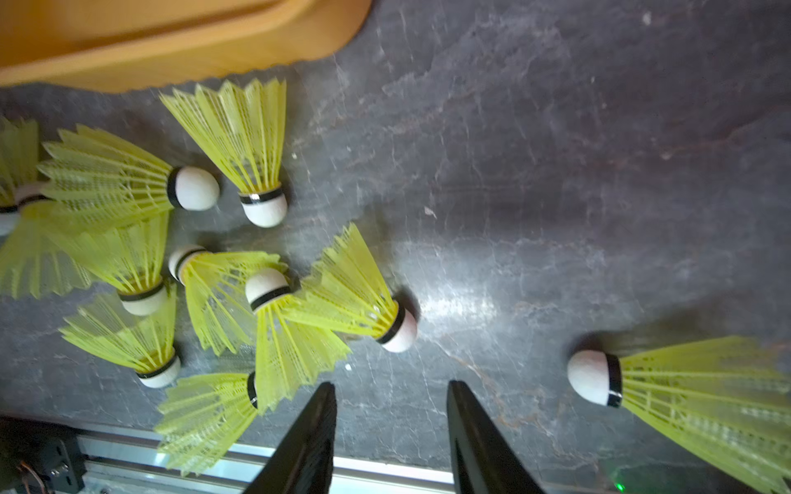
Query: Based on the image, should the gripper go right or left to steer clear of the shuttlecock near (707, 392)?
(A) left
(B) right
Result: (A)
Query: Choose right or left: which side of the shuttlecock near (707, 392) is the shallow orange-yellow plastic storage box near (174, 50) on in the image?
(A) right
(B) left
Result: (B)
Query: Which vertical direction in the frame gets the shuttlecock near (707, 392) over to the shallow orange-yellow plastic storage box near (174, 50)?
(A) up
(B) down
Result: (A)
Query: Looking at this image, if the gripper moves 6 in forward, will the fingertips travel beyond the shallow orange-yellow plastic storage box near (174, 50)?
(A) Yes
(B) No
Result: (A)
